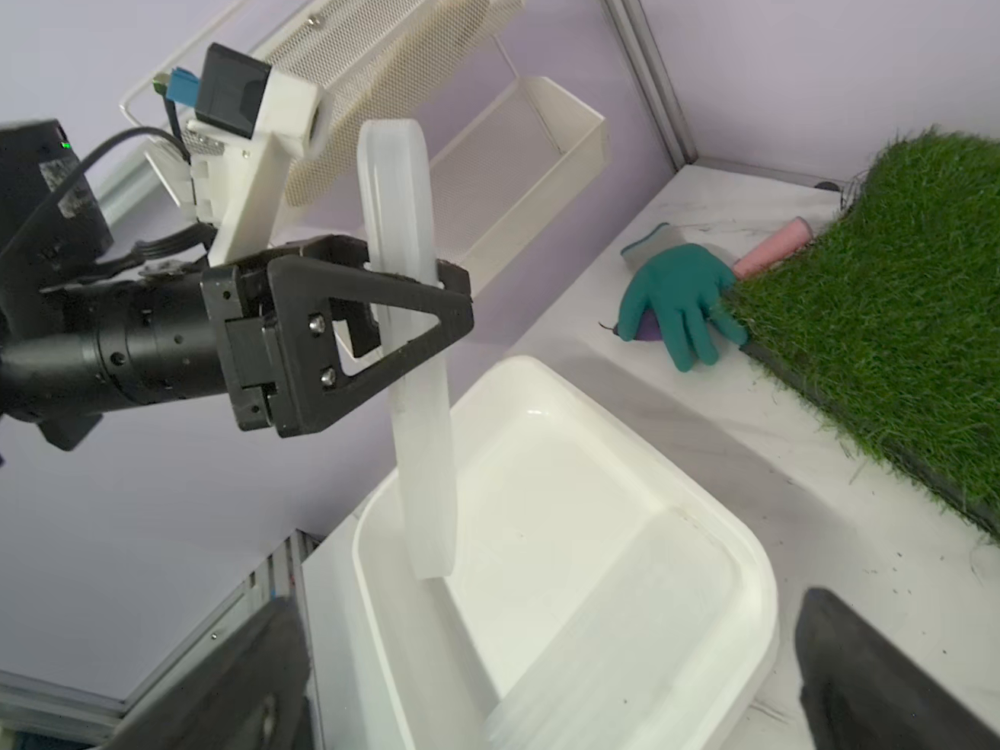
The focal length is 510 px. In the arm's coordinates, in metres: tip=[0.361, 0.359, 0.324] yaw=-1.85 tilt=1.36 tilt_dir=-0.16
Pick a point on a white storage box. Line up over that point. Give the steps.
White storage box: pixel (563, 670)
Spot straight below the gripper: below the image
Gap right in the image ≈ -0.143 m
Gap up in the image ≈ 0.094 m
Image right, in the arm's axes = (cos(yaw), sin(yaw)) = (cos(-1.85), sin(-1.85)) = (-0.276, -0.961)
Image up, in the arm's axes = (-sin(yaw), cos(yaw)) = (0.961, -0.276)
Move = gap right × image right + gap up × image up = -0.143 × (-0.276, -0.961) + 0.094 × (0.961, -0.276) = (0.130, 0.111) m
Goal = tip + move = (0.361, 0.359) + (0.130, 0.111) = (0.491, 0.470) m
Length of the move = √(0.130² + 0.111²) = 0.171 m
Lined up before the move (within 0.02 m)? 0.171 ≥ 0.02, so no
